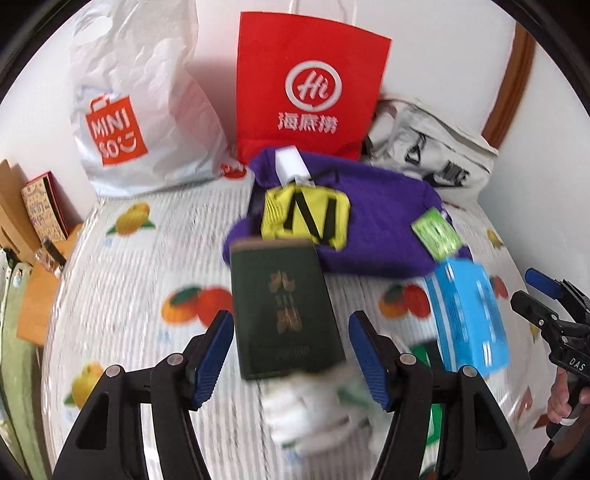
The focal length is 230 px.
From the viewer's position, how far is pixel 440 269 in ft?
0.811

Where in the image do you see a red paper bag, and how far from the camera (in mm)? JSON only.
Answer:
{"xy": [309, 85], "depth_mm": 265}

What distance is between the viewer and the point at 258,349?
5.88 inches

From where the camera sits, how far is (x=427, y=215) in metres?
0.305

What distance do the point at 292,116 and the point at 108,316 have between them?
0.376 m

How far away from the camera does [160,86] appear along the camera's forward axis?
6.56 inches

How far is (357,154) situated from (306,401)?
400mm

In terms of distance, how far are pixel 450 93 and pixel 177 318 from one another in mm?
731

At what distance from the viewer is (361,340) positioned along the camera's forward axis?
9.5cm

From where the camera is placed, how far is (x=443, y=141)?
1.046ft

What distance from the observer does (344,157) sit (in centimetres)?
38.2

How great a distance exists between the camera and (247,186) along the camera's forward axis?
341 millimetres

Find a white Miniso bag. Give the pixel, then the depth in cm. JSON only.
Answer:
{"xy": [140, 111], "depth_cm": 17.6}

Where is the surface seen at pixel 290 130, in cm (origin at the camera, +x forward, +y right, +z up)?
(32.9, -0.2, 20.5)

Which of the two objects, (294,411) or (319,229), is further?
(319,229)

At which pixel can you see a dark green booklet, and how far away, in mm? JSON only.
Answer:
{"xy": [284, 310], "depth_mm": 168}

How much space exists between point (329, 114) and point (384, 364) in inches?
14.19

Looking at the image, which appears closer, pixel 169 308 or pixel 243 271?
pixel 243 271

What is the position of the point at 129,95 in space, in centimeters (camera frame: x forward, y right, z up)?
(15.4, -18.0, 18.0)

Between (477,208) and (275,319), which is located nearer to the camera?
(275,319)
